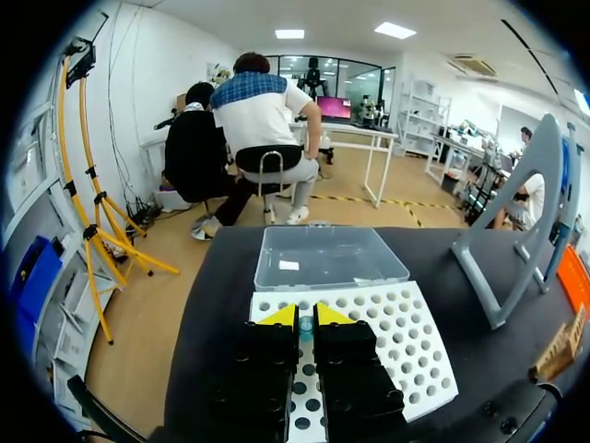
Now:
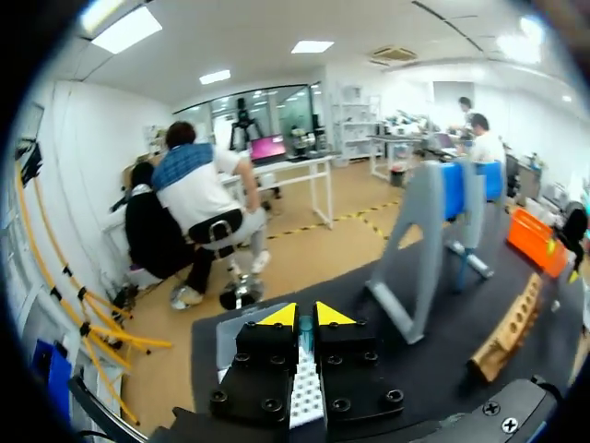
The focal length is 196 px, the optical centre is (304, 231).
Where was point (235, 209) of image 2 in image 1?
[295, 145]
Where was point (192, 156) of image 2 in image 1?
[262, 82]
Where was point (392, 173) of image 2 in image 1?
[445, 177]
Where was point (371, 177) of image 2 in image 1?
[424, 175]
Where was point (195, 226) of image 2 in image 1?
[248, 149]
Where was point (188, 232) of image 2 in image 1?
[236, 156]
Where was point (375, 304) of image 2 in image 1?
[460, 270]
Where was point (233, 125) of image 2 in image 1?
[301, 81]
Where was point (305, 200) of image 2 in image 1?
[356, 173]
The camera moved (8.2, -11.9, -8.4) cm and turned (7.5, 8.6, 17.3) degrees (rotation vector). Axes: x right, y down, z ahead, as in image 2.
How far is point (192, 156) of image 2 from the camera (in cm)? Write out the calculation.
Same point in image 1: (262, 82)
Lens distortion: too large to triangulate
Estimated depth: about 82.1 cm
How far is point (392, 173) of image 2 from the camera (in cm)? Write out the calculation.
Same point in image 1: (445, 177)
Lens distortion: too large to triangulate
Estimated depth: about 274.3 cm
